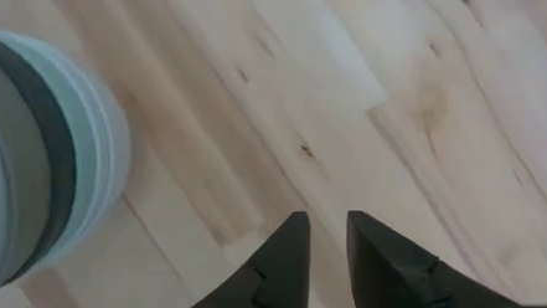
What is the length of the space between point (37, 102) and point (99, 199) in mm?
73

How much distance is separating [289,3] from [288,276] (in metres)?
0.263

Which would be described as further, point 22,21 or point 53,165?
point 22,21

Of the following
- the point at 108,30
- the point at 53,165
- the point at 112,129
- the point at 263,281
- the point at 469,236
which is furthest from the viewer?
the point at 108,30

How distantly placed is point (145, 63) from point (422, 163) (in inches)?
8.86

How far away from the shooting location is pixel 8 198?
0.577 feet

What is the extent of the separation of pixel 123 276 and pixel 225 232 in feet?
0.320

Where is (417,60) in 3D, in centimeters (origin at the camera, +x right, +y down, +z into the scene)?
(10.4, -6.7, 28.6)

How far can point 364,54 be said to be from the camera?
29.2cm

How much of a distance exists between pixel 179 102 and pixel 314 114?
0.348 feet

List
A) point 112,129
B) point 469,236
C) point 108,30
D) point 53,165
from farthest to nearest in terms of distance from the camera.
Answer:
point 108,30, point 469,236, point 112,129, point 53,165

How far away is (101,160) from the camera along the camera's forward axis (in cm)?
24.4

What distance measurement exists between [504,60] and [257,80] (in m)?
0.177

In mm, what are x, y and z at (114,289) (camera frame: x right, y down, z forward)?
(-134, 115, 343)

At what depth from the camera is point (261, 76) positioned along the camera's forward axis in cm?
30.5

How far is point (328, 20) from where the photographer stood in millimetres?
294

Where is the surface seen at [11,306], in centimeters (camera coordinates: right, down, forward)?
(-23.2, 13.5, 36.1)

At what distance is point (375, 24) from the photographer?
28.8 cm

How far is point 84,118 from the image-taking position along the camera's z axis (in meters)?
0.232

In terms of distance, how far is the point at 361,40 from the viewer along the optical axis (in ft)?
0.955

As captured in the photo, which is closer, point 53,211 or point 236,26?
point 53,211

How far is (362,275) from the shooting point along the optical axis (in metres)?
0.089

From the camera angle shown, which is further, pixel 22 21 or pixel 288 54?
pixel 22 21
